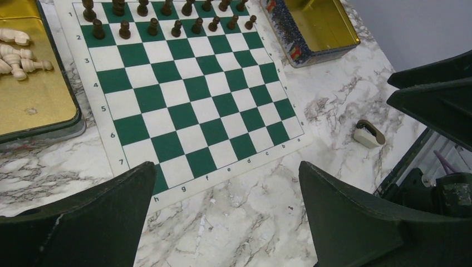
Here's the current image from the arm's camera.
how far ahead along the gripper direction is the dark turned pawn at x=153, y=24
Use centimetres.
27.8

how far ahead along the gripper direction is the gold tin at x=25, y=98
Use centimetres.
13.5

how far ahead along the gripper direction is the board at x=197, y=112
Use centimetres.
18.4

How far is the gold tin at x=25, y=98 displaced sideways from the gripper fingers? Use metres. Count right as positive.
-0.243

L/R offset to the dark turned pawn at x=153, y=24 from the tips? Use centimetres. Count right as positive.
-11.7

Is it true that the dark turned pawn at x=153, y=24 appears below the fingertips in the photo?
no

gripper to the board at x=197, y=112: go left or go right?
left

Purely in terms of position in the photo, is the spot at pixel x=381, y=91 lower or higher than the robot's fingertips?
higher

